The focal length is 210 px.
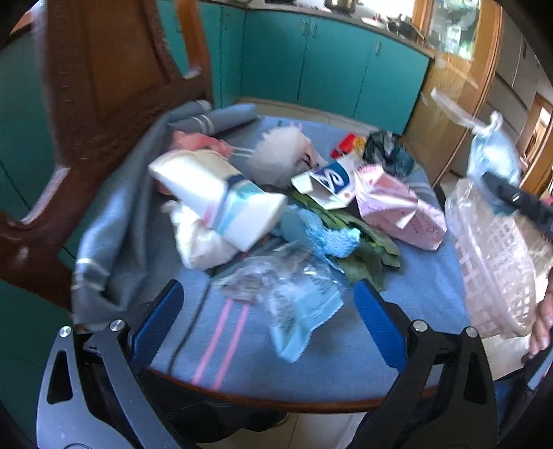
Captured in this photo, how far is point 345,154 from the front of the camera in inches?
10.89

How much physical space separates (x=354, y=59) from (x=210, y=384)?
5.177 ft

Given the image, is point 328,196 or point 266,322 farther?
point 328,196

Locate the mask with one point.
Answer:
[494,152]

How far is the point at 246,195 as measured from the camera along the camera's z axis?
0.449 ft

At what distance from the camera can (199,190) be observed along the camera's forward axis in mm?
132

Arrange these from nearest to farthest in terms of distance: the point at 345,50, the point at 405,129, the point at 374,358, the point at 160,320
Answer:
the point at 160,320
the point at 374,358
the point at 345,50
the point at 405,129

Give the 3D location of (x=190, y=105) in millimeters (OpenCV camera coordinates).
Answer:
(-104, -158, 245)

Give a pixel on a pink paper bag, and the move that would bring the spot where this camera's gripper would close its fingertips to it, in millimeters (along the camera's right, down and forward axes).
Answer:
[401, 210], offset (105, -44, 12)

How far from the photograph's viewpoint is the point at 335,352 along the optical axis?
13.0cm

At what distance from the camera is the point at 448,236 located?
0.200 meters

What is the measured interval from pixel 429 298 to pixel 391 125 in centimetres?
158.3

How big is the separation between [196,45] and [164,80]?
4.74 inches

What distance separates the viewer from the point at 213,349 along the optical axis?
0.418ft

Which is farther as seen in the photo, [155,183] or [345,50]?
[345,50]

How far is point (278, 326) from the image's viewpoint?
0.110 metres

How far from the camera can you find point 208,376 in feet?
0.365

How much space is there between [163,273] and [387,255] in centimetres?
19.8

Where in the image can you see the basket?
(501, 263)

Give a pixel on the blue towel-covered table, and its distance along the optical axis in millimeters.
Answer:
[345, 348], 132 millimeters

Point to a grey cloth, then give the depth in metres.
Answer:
(114,241), 0.127 metres

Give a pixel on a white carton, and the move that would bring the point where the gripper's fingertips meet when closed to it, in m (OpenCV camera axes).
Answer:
(221, 200), offset (-0.029, -0.049, 0.001)

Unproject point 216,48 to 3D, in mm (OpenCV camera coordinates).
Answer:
(-259, -891, 794)
